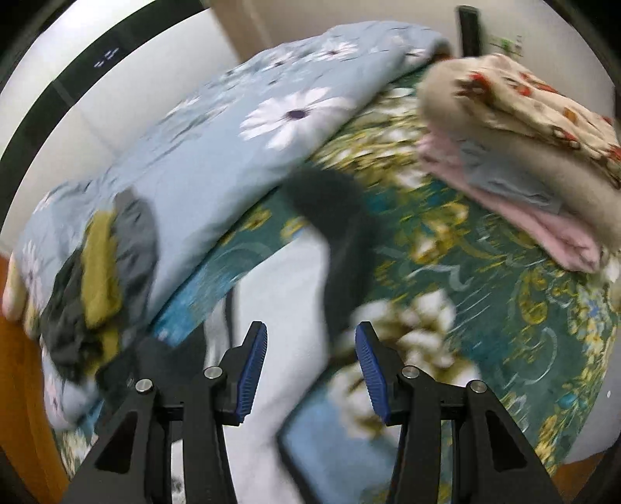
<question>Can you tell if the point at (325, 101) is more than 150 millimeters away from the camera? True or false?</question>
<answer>True</answer>
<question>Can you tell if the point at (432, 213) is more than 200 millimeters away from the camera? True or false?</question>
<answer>True</answer>
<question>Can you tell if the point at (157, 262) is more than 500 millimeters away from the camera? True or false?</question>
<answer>False</answer>
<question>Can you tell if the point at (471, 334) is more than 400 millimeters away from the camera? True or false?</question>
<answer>False</answer>
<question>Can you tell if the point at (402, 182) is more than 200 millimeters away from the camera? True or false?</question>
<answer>True</answer>
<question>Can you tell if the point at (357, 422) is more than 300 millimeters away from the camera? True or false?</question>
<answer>False</answer>
